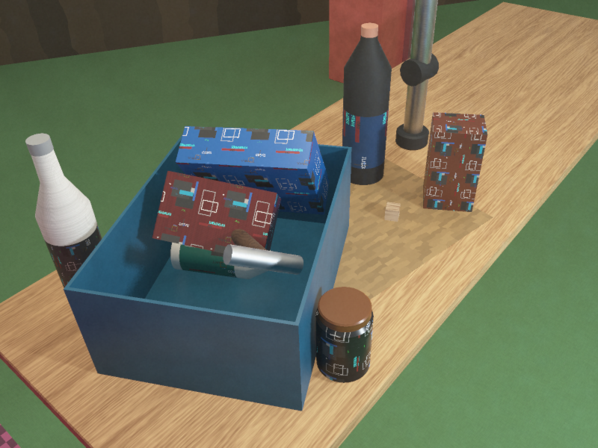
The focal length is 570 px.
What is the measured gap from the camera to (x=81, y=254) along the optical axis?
0.82 m

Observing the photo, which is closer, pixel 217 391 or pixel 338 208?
pixel 217 391

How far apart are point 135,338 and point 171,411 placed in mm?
113

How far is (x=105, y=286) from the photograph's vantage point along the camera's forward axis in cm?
79.1

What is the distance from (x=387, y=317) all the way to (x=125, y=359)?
0.39 metres

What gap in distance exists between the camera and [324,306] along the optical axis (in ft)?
2.41

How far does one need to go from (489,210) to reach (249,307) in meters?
0.50

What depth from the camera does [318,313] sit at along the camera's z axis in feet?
2.41

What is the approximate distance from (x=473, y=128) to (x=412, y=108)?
9.59 inches

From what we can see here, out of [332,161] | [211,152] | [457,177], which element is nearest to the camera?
[211,152]

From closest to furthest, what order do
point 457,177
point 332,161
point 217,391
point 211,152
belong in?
point 217,391 < point 211,152 < point 332,161 < point 457,177

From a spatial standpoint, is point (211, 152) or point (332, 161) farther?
point (332, 161)

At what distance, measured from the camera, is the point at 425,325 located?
0.86 meters

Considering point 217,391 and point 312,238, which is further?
point 312,238

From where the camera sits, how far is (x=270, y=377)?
720mm

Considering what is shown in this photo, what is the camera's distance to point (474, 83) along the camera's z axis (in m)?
1.51

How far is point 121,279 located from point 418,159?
0.69m

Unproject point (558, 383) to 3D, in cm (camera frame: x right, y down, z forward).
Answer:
(67.9, 41.8, 148.2)

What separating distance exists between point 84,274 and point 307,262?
1.240ft

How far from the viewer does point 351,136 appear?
1.10m

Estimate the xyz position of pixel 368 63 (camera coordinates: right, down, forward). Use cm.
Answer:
(12.3, -28.6, 100.8)

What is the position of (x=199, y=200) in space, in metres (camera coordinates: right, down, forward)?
(-0.148, -0.035, 0.847)

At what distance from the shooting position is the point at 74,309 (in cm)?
72.4
